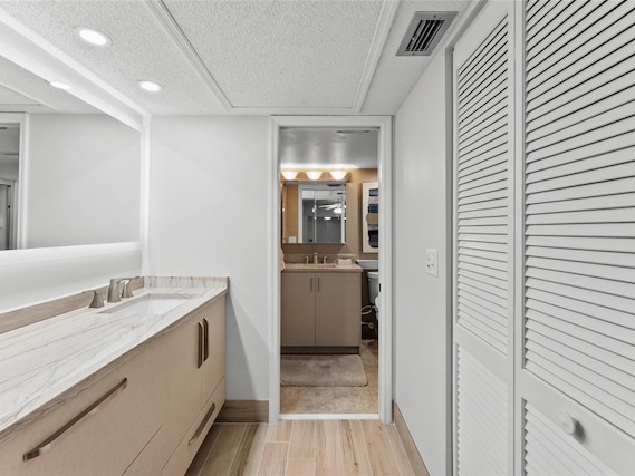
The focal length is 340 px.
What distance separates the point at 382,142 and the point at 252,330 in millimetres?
1591

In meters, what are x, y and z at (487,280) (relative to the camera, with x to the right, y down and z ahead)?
(0.58, 0.14, 1.15)

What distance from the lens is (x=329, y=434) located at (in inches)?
85.6

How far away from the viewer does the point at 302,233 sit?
4.32 meters

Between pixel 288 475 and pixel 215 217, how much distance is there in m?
1.60

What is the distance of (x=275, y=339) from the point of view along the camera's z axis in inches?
92.0

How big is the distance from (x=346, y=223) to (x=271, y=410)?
8.30ft

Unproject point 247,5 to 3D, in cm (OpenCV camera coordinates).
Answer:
(-25, -84, 120)

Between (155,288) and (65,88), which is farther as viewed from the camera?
(155,288)

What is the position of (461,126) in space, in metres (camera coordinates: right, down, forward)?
(0.58, -0.45, 1.36)

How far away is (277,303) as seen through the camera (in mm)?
2340

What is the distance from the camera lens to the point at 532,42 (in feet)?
2.92

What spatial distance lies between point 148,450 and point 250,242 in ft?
4.35

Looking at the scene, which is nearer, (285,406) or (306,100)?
(306,100)

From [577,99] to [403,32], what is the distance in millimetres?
823

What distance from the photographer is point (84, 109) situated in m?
1.83

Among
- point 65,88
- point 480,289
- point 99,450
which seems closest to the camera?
point 99,450

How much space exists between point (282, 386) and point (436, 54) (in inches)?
102

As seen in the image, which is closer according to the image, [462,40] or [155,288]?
[462,40]

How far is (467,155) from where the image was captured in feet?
4.30

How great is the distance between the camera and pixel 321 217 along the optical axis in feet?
14.1

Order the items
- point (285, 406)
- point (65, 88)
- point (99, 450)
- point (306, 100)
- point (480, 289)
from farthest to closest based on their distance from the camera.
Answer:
point (285, 406) > point (306, 100) > point (65, 88) > point (480, 289) > point (99, 450)

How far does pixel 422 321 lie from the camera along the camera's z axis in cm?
175
